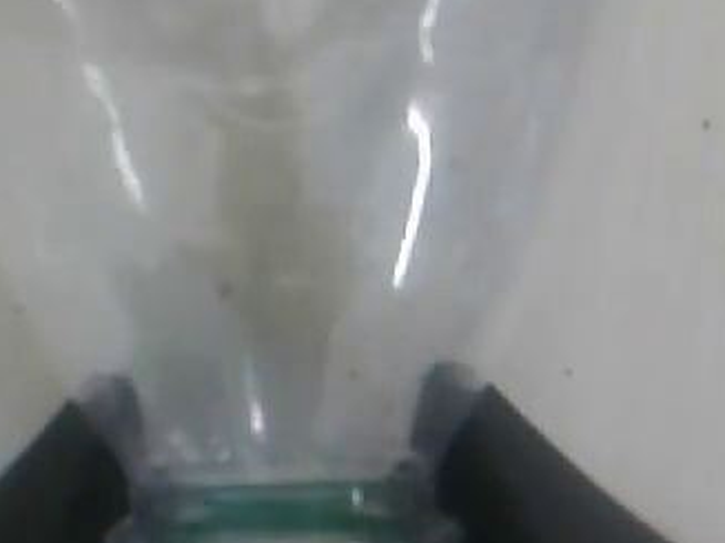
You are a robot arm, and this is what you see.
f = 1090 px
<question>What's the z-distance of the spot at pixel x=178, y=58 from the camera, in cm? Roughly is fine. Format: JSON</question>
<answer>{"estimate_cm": 12}</answer>
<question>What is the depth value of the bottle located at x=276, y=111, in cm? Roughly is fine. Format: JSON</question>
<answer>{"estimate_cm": 12}</answer>
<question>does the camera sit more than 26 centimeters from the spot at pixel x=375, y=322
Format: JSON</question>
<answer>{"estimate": false}</answer>
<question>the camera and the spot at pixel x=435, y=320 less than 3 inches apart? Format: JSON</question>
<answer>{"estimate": false}</answer>
